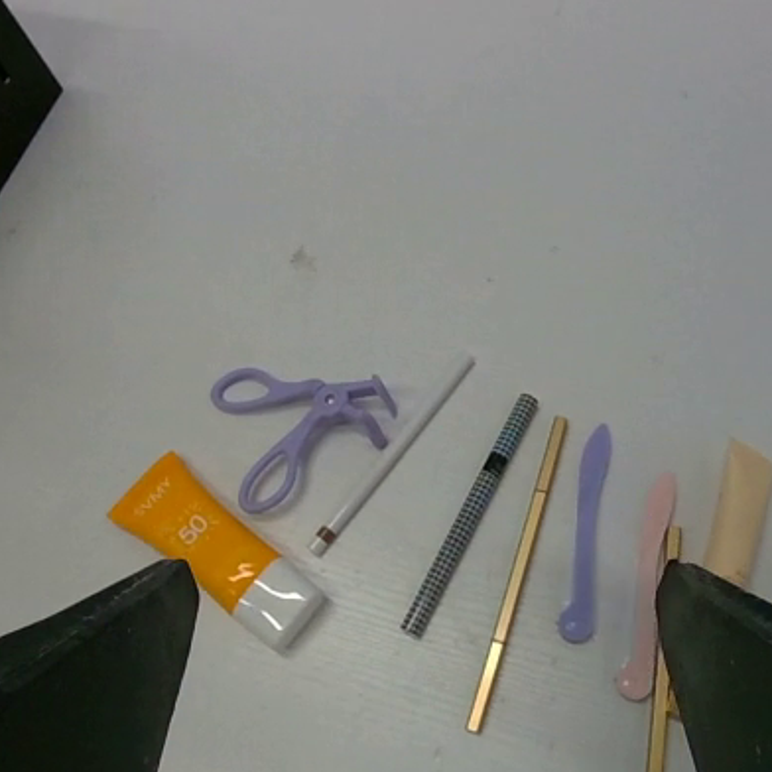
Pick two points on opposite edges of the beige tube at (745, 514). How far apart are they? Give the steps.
Real size: about 2.1 cm
Endpoints: (716, 508), (764, 519)
Size in the image = sqrt((764 - 716)^2 + (519 - 508)^2) = 49 px
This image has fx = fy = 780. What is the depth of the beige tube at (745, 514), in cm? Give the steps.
Distance = focal length * real size / size in the image = 780 * 2.1 / 49 = 33.4 cm
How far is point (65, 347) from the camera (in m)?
0.44
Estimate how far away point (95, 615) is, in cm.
11.2
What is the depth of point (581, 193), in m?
0.43
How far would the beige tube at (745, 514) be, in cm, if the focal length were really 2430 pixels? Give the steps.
Distance = focal length * real size / size in the image = 2430 * 2.1 / 49 = 104.1 cm
